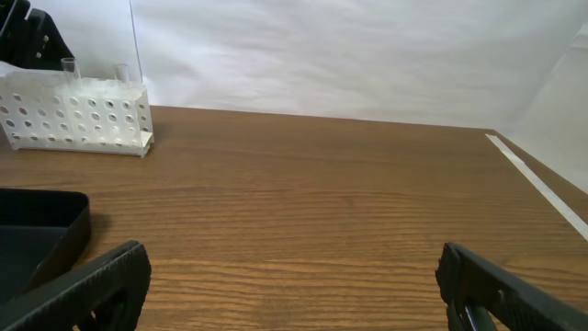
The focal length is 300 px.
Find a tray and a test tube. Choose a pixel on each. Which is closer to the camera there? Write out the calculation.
Tray: at (43, 215), depth ≈ 30.4 cm
Test tube: at (70, 67), depth ≈ 38.9 cm
Compare the depths: 30.4 < 38.9
Closer: tray
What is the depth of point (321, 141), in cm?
55.1
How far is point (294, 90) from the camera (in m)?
0.61
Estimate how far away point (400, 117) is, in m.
0.67
